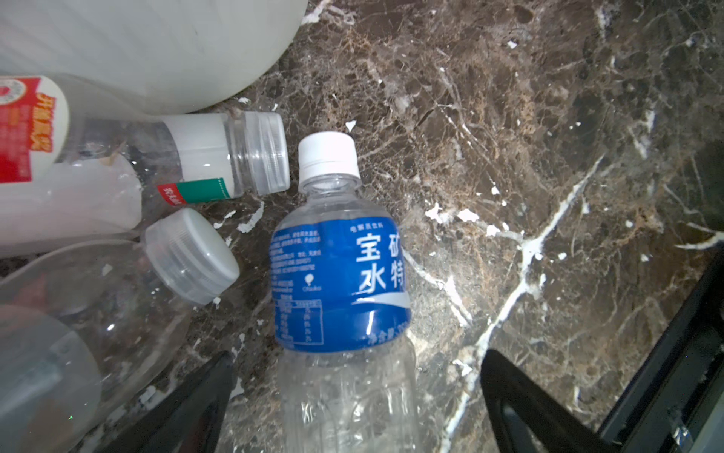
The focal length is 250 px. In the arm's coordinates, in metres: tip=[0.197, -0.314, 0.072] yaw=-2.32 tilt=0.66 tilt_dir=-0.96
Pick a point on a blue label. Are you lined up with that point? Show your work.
Blue label: pixel (340, 282)
Going straight down, the gripper lands at: (350, 361)
Gap right in the picture ≈ -0.005 m
Gap up in the picture ≈ 0.028 m
Picture right, in the arm's axes = (cos(yaw), sin(yaw)) = (cos(-2.32), sin(-2.32)) = (-0.681, -0.732)
Picture up, in the arm's axes = (-sin(yaw), cos(yaw)) = (0.732, -0.681)
Move = gap right × picture right + gap up × picture up = -0.005 × (-0.681, -0.732) + 0.028 × (0.732, -0.681) = (0.024, -0.015) m
New position = tip + move = (0.197, -0.314) + (0.024, -0.015) = (0.221, -0.329) m
Distance to move = √(0.024² + (-0.015)²) = 0.028 m
Lined up (within 0.02 m)? 0.028 ≥ 0.02, so no
